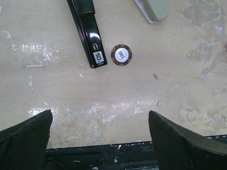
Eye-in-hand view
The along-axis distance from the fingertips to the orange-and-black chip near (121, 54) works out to 6.6 inches.
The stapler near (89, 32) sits 5.7 inches from the gripper's fingertips.
